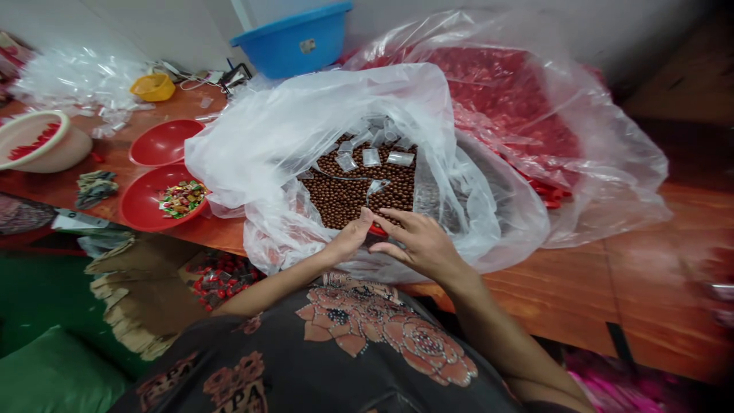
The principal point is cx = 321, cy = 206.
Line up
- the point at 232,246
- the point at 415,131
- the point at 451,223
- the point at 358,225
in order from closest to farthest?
the point at 358,225
the point at 451,223
the point at 415,131
the point at 232,246

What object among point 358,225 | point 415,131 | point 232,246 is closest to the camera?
point 358,225

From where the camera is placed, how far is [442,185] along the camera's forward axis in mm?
331

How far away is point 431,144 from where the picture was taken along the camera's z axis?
333mm

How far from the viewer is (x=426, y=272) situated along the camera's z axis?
23.9cm

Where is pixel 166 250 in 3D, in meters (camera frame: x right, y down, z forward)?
(-0.663, 0.248, 0.770)

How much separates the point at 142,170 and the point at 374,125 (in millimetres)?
777

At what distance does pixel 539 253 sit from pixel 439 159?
344 mm

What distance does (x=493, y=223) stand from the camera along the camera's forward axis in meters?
0.293

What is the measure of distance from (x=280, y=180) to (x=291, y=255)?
207mm

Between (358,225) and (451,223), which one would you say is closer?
(358,225)

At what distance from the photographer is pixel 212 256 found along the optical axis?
2.804ft

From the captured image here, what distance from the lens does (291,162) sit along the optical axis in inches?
13.61

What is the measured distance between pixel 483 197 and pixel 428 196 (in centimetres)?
8.4

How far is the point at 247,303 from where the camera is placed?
0.278 m

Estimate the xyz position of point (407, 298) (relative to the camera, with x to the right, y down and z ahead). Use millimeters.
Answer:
(148, 209, 310)

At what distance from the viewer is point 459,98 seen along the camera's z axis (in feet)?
1.648

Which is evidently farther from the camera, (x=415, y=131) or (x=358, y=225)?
(x=415, y=131)

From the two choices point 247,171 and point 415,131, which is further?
point 415,131

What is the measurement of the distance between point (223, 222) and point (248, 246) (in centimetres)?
20.2

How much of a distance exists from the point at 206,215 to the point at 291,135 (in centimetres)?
38.3

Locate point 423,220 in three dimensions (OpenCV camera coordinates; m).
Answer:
(0.148, 0.027, 0.258)

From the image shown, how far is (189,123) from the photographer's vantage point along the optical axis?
565 millimetres
